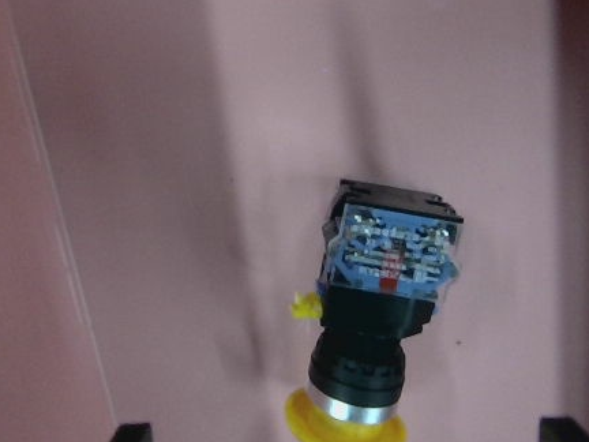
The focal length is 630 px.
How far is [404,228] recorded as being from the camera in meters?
0.167

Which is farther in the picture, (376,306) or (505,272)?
(505,272)

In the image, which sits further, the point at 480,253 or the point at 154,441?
the point at 154,441

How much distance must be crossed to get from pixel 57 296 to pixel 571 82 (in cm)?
16.4

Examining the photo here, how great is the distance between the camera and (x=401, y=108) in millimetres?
183

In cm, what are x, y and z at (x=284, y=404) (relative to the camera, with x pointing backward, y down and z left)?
(-21.7, 6.2, 0.3)

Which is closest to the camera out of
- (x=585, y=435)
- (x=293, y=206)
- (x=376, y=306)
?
(x=585, y=435)

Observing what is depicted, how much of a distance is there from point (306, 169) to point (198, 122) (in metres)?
0.035

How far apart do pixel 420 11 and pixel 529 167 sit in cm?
5.6

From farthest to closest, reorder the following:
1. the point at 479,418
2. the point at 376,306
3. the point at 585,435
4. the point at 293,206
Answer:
1. the point at 479,418
2. the point at 293,206
3. the point at 376,306
4. the point at 585,435

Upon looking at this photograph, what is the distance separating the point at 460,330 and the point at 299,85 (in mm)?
95

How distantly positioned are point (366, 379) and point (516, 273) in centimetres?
6.0

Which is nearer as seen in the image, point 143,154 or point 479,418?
point 143,154

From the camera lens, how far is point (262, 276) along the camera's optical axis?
201 millimetres

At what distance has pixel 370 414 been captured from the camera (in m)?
0.181

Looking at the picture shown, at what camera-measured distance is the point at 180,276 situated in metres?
0.201

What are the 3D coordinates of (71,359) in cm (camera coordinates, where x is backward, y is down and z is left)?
(-20.0, 4.4, 7.0)

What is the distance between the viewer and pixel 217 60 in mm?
179

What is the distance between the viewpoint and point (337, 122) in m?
0.184

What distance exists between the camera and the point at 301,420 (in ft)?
0.627

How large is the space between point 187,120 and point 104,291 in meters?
0.062

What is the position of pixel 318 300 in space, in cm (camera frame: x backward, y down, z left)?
(-18.2, 2.3, -0.7)

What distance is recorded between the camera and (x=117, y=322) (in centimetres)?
20.7
